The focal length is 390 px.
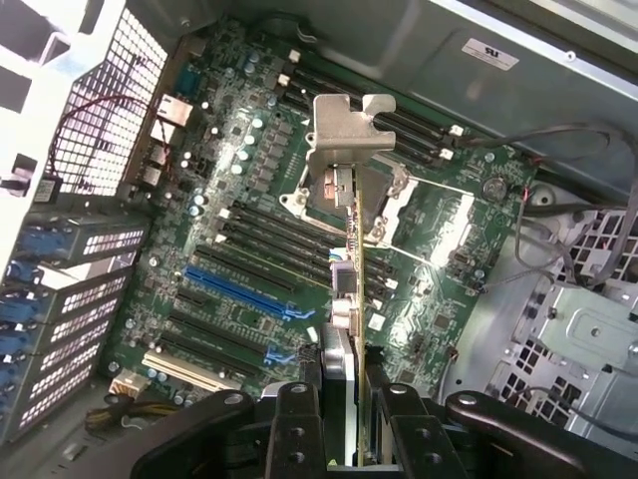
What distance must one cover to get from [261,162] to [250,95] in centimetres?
5.5

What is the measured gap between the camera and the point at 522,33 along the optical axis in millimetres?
182

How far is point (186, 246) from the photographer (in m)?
0.333

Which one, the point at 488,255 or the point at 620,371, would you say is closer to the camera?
the point at 620,371

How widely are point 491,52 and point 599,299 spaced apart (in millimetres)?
181

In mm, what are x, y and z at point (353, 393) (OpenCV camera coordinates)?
(12, 49, 128)

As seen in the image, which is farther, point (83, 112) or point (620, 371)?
point (620, 371)

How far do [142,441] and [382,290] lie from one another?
0.850 ft

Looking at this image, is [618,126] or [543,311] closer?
[618,126]

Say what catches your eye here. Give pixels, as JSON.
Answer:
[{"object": "gpu", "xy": [354, 268]}]

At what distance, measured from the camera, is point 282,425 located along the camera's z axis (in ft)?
0.281

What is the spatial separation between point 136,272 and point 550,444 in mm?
327

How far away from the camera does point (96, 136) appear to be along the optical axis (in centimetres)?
23.8

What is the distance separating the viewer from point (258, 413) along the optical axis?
0.340 feet

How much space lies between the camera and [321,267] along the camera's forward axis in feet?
1.098

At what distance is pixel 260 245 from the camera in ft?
1.093

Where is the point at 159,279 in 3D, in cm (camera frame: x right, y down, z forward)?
(-13.6, 3.0, 33.6)

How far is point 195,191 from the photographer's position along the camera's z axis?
0.329 m
